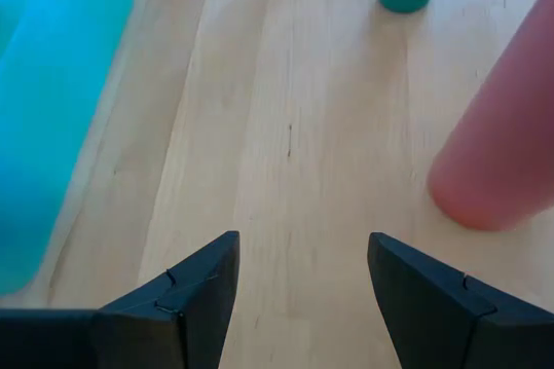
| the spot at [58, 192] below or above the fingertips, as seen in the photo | above |
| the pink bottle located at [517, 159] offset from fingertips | right by 0.069 m, up by 0.028 m, forward by 0.007 m |
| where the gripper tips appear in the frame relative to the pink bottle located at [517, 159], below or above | below |
